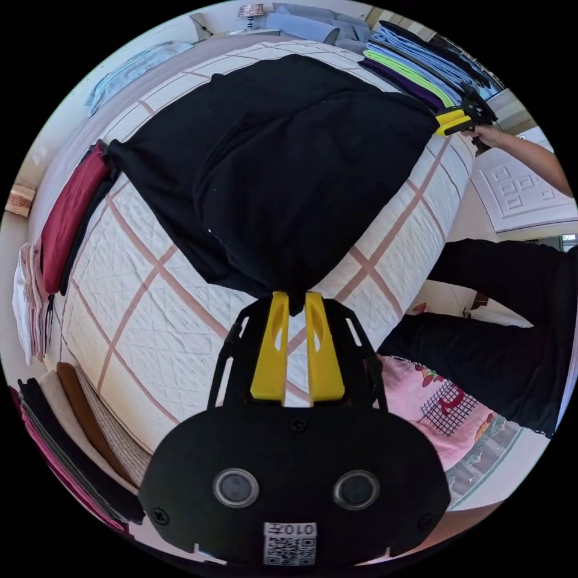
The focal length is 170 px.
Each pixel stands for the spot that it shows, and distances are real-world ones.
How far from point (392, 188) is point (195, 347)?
15.22 inches

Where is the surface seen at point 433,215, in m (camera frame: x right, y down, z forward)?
(0.277, -0.156, 0.238)

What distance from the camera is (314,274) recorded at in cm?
21.3

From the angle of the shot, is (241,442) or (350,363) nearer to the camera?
(241,442)

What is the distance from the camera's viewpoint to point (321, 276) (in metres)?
0.216

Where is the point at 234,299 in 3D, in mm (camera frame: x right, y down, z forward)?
(-71, 6, 201)

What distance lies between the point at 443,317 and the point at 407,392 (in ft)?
1.206

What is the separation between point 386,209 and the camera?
21.9 centimetres

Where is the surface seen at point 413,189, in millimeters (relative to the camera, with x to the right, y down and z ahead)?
(220, -190, 223)

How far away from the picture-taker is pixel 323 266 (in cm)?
21.4

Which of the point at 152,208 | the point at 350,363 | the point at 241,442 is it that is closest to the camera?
the point at 241,442

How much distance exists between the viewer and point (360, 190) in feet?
0.689

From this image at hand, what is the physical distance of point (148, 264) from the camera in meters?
0.188

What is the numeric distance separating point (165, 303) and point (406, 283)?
1.200 feet

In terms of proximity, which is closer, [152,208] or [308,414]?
[308,414]

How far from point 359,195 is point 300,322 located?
20.0 centimetres

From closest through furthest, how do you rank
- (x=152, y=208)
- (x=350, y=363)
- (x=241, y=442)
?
(x=241, y=442)
(x=350, y=363)
(x=152, y=208)

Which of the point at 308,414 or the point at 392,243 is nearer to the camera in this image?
the point at 308,414

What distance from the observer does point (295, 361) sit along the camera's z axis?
8.37 inches

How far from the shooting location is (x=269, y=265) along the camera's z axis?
0.189 m

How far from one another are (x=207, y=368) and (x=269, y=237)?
0.190 m

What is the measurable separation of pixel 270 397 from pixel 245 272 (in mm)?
151

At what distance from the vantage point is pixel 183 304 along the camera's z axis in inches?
7.67
